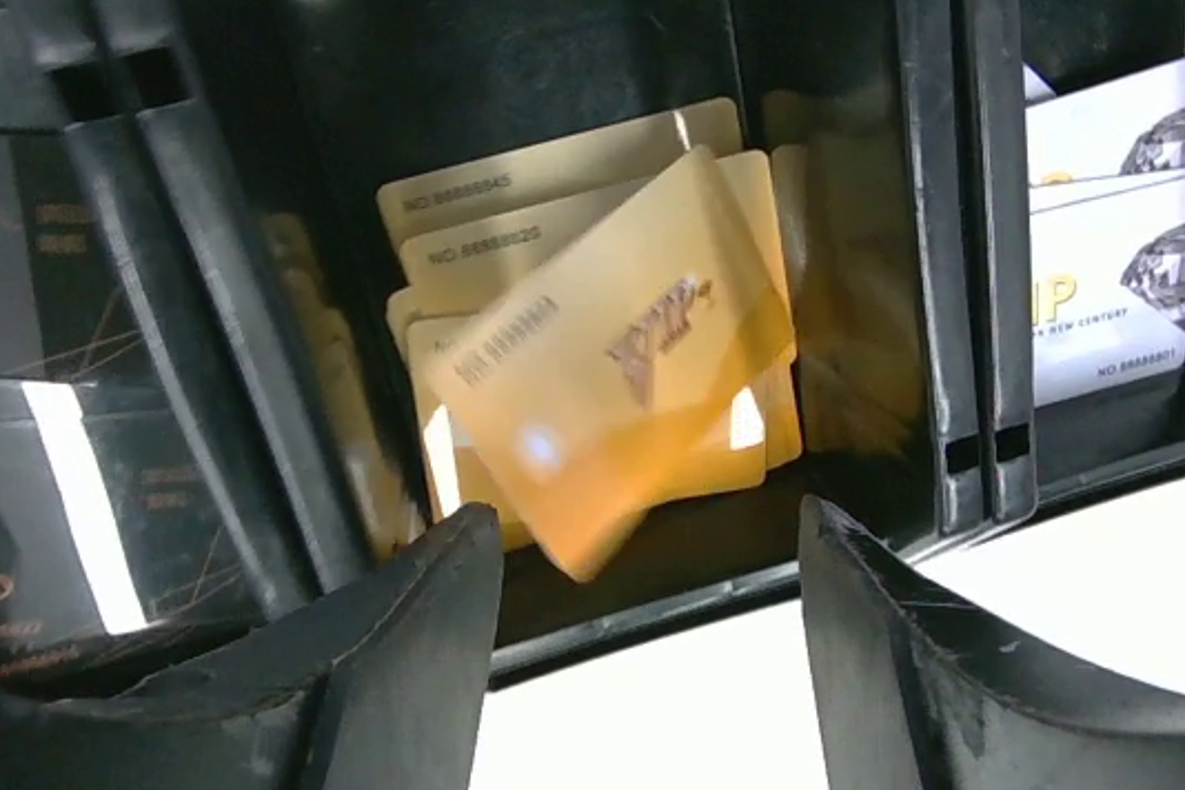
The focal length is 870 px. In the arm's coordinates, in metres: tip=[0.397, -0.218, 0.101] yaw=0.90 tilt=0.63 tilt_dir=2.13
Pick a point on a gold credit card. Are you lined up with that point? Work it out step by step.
Gold credit card: pixel (582, 387)
Going straight down, the gripper lands at: (595, 433)
Gap right in the picture ~ -0.002 m
Gap up in the picture ~ 0.011 m
Picture right, in the arm's axes = (cos(yaw), sin(yaw)) = (cos(0.90), sin(0.90)) = (0.622, 0.783)
Picture up, in the arm's axes = (-sin(yaw), cos(yaw)) = (-0.783, 0.622)
Move = gap right * picture right + gap up * picture up = -0.002 * (0.622, 0.783) + 0.011 * (-0.783, 0.622) = (-0.010, 0.005) m
Target = tip + move = (0.397, -0.218) + (-0.010, 0.005) = (0.387, -0.213) m
Length of the move = sqrt((-0.010)**2 + 0.005**2) = 0.011 m
Lined up (within 0.02 m)? 0.011 < 0.02, so yes
